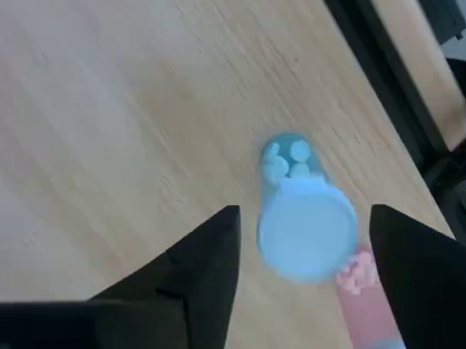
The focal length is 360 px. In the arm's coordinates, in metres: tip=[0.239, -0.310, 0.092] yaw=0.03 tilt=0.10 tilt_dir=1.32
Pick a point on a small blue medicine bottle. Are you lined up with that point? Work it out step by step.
Small blue medicine bottle: pixel (304, 215)
Going straight down, the gripper lands at: (314, 223)
Error right in the image: about -0.004 m
Error up in the image: about 0.009 m
Image right, in the arm's axes = (cos(yaw), sin(yaw)) = (cos(0.03), sin(0.03)) = (1.000, 0.030)
Image up, in the arm's axes = (-sin(yaw), cos(yaw)) = (-0.030, 1.000)
Move = error right * image right + error up * image up = -0.004 * (1.000, 0.030) + 0.009 * (-0.030, 1.000) = (-0.004, 0.009) m
New position = tip + move = (0.239, -0.310) + (-0.004, 0.009) = (0.235, -0.301) m
Distance to move = sqrt((-0.004)^2 + 0.009^2) = 0.010 m
Lined up (within 0.02 m)? 0.010 < 0.02, so yes
